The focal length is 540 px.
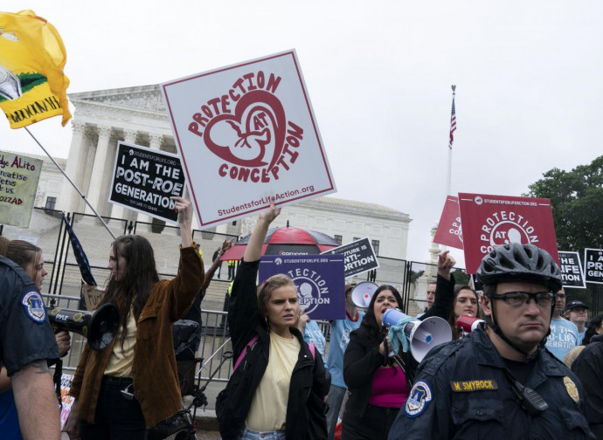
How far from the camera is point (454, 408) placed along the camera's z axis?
185 centimetres

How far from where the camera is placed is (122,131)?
53.2 m

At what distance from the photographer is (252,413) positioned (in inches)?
117

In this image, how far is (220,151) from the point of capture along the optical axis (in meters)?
3.90

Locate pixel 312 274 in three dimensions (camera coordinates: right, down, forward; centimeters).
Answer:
(10, 49, 488)

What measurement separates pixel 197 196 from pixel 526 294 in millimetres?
2430

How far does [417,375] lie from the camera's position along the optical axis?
2020 millimetres

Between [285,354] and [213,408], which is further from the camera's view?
[213,408]

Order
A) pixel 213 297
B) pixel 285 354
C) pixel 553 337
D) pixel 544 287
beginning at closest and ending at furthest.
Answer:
pixel 544 287, pixel 285 354, pixel 553 337, pixel 213 297

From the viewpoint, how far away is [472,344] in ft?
6.65

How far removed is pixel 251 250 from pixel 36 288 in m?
1.44

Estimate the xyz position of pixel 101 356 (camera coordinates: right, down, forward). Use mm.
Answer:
(-1224, 838, 3324)

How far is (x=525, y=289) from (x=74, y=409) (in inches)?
114

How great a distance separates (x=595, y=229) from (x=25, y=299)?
46.8 meters

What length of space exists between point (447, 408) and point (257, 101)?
273 centimetres

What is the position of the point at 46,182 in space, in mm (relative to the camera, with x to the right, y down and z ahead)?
(-32706, -4768, 69625)

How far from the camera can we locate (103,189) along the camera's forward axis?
52750 mm

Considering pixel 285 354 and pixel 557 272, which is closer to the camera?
pixel 557 272

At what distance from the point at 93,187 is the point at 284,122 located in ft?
169

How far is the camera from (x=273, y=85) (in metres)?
3.99

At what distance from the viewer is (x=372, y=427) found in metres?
3.93

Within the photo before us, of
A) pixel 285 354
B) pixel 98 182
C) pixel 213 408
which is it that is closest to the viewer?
pixel 285 354

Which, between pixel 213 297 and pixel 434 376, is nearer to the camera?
pixel 434 376
